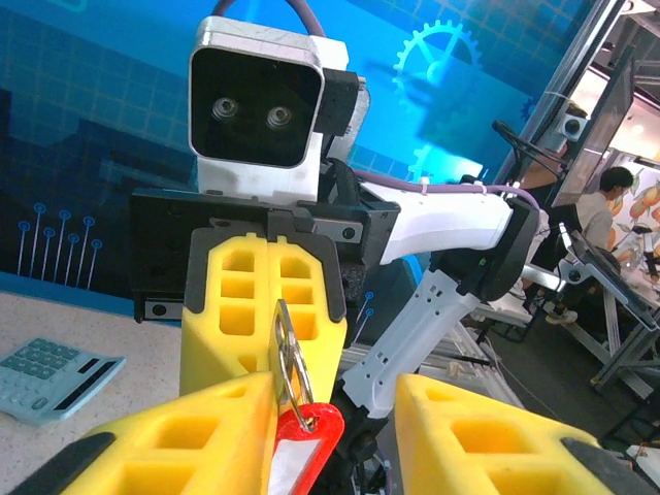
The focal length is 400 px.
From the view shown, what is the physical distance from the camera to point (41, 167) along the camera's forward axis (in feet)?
2.04

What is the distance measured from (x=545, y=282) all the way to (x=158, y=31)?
0.82m

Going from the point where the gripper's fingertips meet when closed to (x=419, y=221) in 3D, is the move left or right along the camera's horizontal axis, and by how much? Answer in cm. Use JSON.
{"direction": "right", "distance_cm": 7.4}

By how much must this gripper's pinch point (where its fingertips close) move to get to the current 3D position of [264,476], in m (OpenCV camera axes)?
(-0.014, 0.009, -0.018)

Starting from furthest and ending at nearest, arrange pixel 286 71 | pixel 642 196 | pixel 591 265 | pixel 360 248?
pixel 642 196 > pixel 591 265 > pixel 360 248 > pixel 286 71

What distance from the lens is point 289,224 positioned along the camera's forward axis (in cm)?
15.2

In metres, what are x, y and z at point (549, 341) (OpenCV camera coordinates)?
(1.900, 0.823, 3.452)

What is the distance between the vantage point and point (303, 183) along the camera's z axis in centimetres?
17.7

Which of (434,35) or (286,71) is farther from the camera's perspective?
(434,35)

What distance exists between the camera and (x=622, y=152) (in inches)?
152.33

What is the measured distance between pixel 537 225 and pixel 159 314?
0.38 metres

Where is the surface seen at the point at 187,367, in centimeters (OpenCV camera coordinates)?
(-4.2, 3.6, 11.8)

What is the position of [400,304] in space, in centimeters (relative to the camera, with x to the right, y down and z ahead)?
(15.2, 12.4, 86.4)

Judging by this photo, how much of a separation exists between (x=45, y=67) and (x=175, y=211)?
0.59 m

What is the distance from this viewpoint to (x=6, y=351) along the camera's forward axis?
1.783ft

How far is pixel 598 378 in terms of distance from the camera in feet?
10.01

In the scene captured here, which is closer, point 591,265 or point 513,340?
point 591,265

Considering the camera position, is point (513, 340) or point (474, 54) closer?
point (474, 54)

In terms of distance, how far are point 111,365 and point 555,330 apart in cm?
397.1

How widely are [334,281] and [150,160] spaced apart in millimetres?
603

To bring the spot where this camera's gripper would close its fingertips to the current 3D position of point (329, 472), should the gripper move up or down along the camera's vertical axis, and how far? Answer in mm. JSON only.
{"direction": "down", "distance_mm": 264}

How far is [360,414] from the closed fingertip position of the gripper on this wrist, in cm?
43.4

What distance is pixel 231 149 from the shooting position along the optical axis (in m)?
0.14

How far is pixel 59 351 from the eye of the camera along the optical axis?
553 mm

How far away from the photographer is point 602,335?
3291 mm

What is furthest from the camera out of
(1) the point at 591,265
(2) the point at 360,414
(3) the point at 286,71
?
(1) the point at 591,265

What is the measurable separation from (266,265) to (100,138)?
61.2cm
